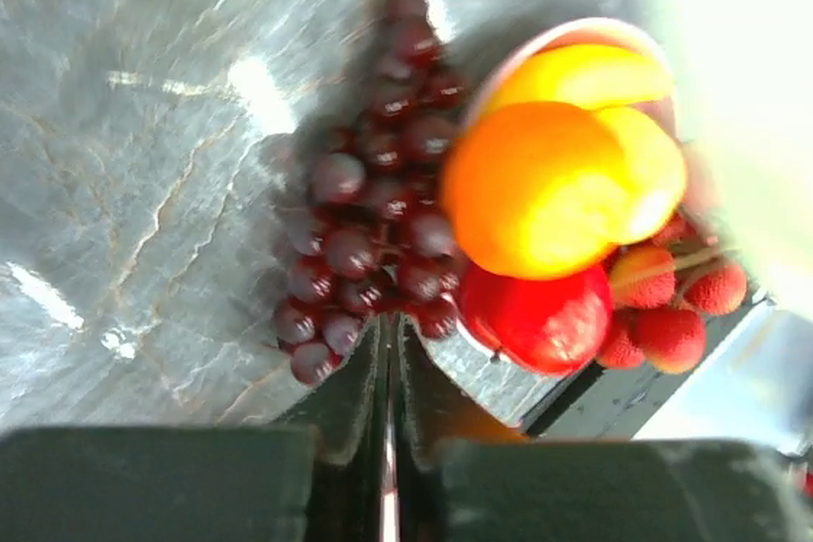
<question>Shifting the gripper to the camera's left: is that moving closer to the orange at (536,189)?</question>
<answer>No.</answer>
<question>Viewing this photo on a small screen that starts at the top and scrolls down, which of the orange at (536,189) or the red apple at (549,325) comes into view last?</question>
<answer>The red apple.</answer>
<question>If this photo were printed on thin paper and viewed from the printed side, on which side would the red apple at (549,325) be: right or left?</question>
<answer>Right.</answer>
